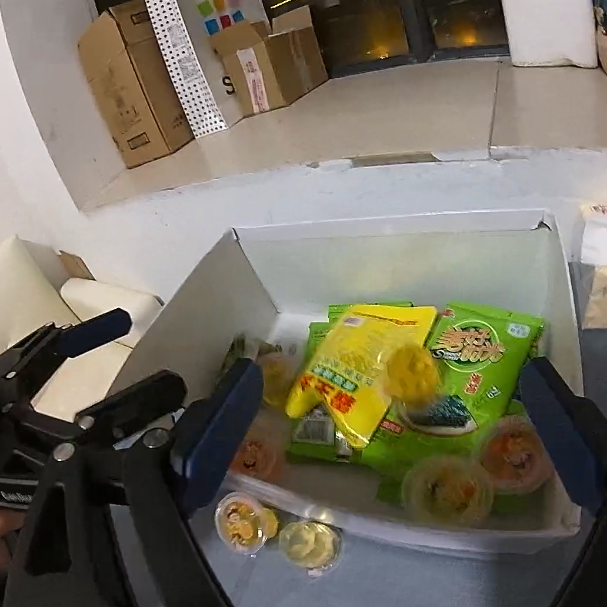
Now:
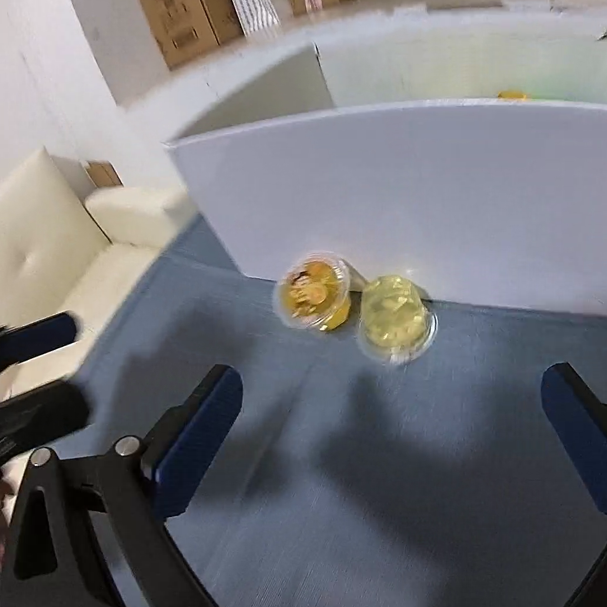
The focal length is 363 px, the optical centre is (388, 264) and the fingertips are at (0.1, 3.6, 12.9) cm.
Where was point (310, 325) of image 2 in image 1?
[243, 551]
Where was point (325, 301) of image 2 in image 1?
[252, 537]
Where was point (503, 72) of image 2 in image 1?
[424, 266]
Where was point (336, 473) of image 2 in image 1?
out of view
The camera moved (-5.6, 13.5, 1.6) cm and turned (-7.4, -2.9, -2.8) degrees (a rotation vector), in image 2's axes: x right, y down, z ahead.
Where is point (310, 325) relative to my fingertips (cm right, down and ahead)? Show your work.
Same point in image 1: (243, 551)
Lens distortion: too large to triangulate
Depth by eye ≈ 19.0 cm
Right of the camera = (x − centre x) × depth / focal length = (310 − 388) × 19.0 / 363 = -4.1 cm
Down from the camera = (y − centre y) × depth / focal length = (325 − 264) × 19.0 / 363 = 3.2 cm
Offset = (right, down, depth) − fingertips = (-4.1, 3.2, 19.0) − (0.1, 3.6, 12.9) = (-4.2, -0.4, 6.1) cm
Between the fingers? no
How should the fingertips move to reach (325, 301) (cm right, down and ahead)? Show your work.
Same point in image 1: (252, 537)
Lens distortion: too large to triangulate
Depth by eye ≈ 19.2 cm
Right of the camera = (x − centre x) × depth / focal length = (325 − 388) × 19.2 / 363 = -3.3 cm
Down from the camera = (y − centre y) × depth / focal length = (301 − 264) × 19.2 / 363 = 2.0 cm
Offset = (right, down, depth) − fingertips = (-3.3, 2.0, 19.2) − (0.1, 3.6, 12.9) = (-3.4, -1.6, 6.3) cm
Between the fingers? no
